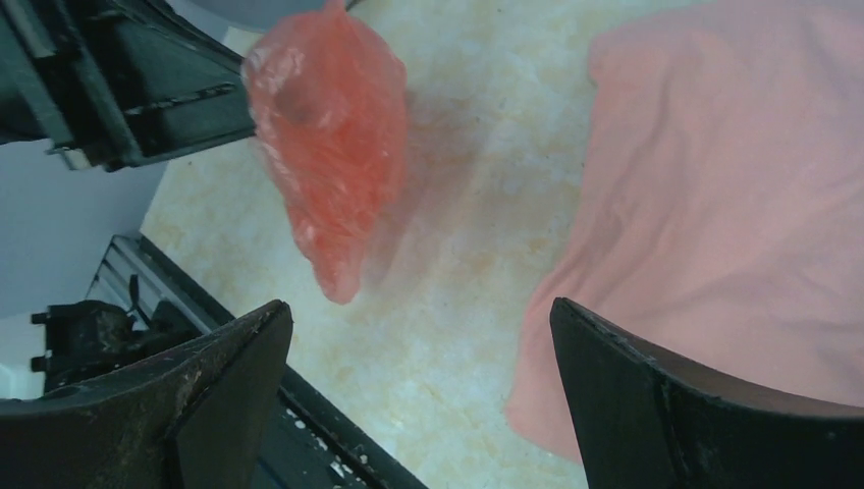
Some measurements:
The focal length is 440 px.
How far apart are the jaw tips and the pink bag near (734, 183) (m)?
Approximately 0.230 m.
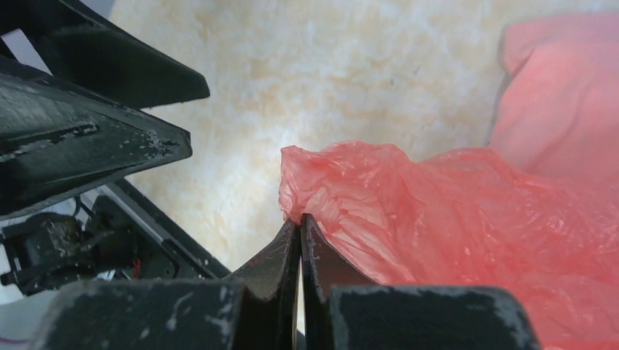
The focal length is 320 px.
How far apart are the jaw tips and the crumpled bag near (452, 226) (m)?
Approximately 0.155 m.
